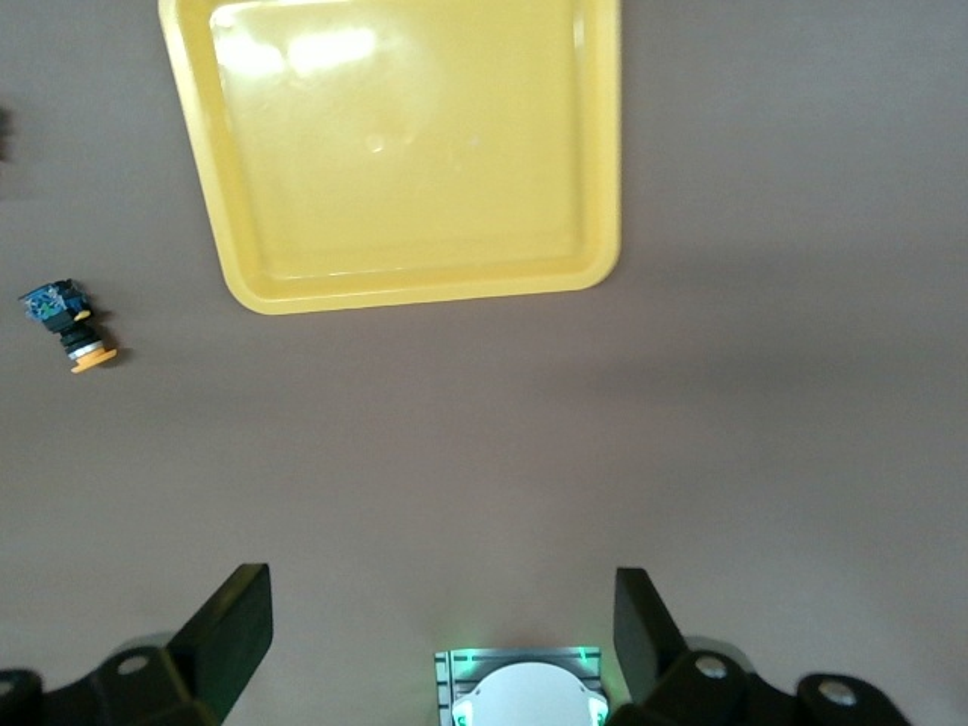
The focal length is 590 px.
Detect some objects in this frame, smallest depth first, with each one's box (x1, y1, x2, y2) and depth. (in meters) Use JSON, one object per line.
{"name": "yellow plastic tray", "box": [160, 0, 620, 313], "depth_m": 0.484}
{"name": "small blue toy figure", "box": [20, 278, 116, 374], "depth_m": 0.499}

